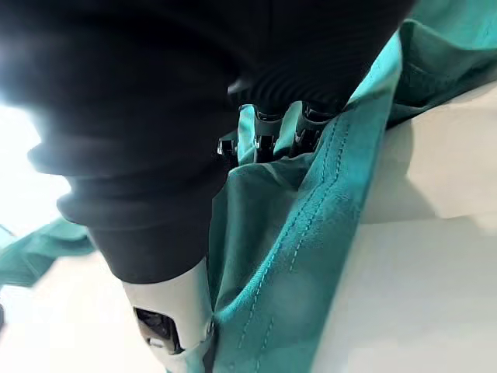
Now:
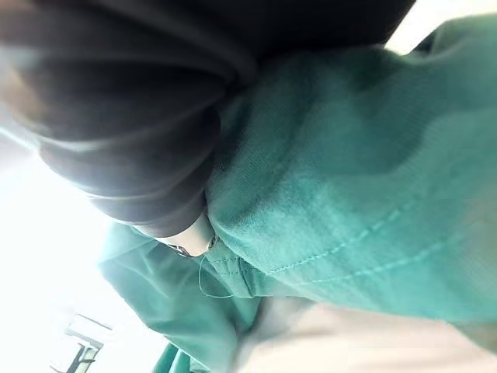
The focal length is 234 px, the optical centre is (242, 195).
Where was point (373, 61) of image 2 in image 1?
moved
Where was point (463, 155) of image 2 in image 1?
out of view
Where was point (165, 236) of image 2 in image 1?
on the gripper
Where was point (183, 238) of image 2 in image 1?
on the gripper
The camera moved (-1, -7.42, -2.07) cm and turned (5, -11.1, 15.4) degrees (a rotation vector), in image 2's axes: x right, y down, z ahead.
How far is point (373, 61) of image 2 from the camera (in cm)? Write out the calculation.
In image 1: it moved, so can't triangulate
Depth by eye ~ 6.0 cm
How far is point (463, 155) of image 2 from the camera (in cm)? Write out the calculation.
In image 1: out of view, so can't triangulate
Depth by eye ~ 5.6 cm
